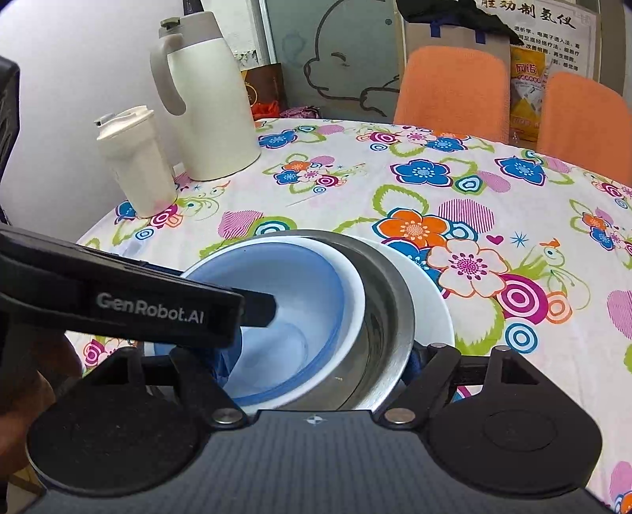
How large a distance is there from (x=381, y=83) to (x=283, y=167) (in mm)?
1231

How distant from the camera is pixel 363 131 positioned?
48.1 centimetres

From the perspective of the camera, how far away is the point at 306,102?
158.3cm

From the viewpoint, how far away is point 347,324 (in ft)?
0.350

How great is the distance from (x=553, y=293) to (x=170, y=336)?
0.878 feet

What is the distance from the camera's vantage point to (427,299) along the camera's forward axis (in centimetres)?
13.9

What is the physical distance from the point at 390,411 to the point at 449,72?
37.75 inches

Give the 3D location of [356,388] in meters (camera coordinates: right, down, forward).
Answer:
(0.014, 0.047, 0.099)

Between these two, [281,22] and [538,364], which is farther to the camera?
[281,22]

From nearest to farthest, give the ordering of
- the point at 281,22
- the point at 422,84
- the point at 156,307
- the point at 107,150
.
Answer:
the point at 156,307 < the point at 107,150 < the point at 422,84 < the point at 281,22

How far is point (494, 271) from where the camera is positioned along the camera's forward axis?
0.718 ft

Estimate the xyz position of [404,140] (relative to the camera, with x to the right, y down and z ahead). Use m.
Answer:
(0.142, -0.194, 0.440)

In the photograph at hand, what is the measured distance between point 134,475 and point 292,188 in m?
0.354

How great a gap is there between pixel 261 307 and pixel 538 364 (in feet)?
0.610

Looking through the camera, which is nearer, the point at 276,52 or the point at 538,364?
the point at 538,364

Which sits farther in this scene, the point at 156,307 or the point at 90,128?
the point at 90,128

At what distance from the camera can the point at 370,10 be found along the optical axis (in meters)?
1.034

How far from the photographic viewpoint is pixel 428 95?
30.27 inches

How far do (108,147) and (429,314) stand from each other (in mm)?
384

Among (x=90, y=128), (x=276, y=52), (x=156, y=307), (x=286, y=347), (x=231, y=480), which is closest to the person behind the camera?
(x=231, y=480)

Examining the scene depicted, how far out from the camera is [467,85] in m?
0.681

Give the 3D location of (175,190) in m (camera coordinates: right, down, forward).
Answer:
(-0.208, -0.100, 0.391)

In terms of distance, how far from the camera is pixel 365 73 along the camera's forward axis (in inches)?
51.30
